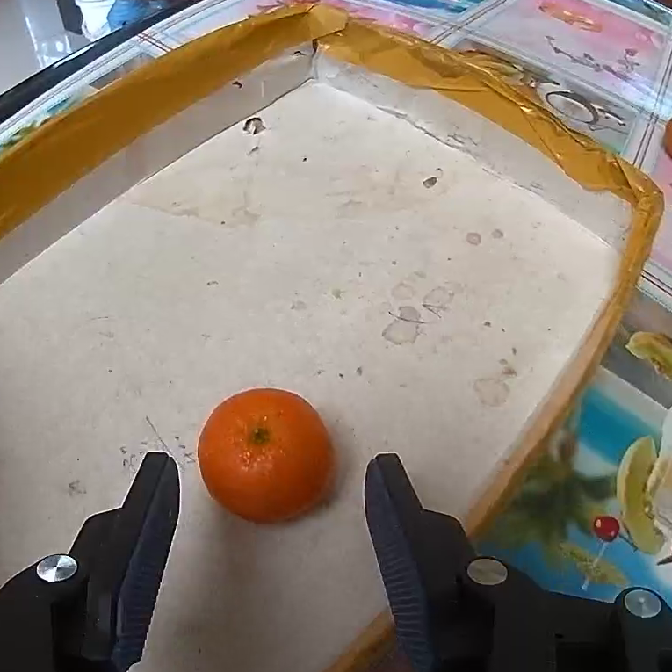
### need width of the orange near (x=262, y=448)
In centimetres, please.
3.4 centimetres

